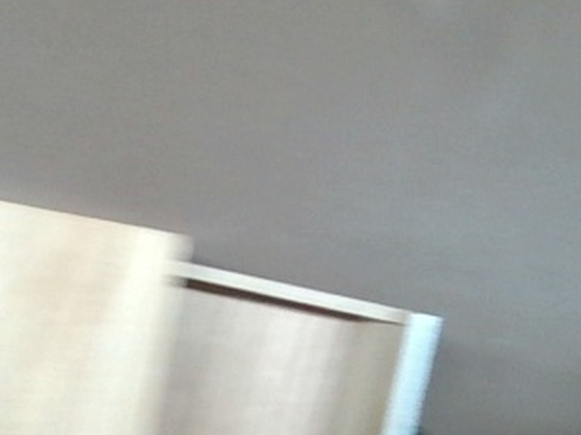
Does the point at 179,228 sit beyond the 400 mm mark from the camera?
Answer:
Yes
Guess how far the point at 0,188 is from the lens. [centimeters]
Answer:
That's 58.1 cm.
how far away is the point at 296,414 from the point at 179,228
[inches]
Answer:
Estimated: 7.4 in.
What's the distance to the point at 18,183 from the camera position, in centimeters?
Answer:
58.4 cm.
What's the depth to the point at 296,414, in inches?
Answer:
That's 24.7 in.
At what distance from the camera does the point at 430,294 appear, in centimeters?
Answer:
66.2 cm.
